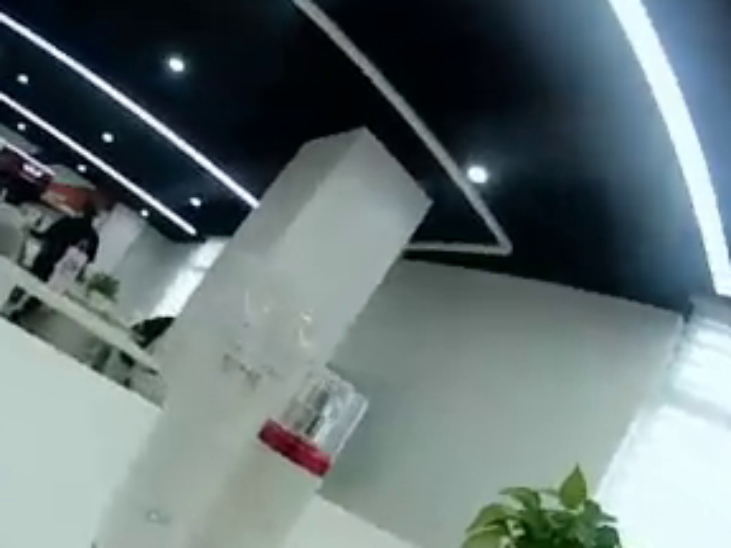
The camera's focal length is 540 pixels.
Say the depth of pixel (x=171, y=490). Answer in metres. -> In camera coordinates, pixel (x=171, y=490) has a depth of 0.215 metres.
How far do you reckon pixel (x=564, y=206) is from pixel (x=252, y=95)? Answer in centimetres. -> The direct distance between pixel (x=564, y=206) and pixel (x=252, y=95) works out to 214.0 centimetres.
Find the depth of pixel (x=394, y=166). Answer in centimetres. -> Pixel (x=394, y=166) is at a depth of 323.4 centimetres.
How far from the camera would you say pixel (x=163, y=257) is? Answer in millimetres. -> In this image, the depth of pixel (x=163, y=257) is roughly 4929 millimetres.
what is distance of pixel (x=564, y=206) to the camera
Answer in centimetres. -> Pixel (x=564, y=206) sits 289.5 centimetres from the camera.
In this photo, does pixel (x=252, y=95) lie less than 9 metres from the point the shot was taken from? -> Yes.
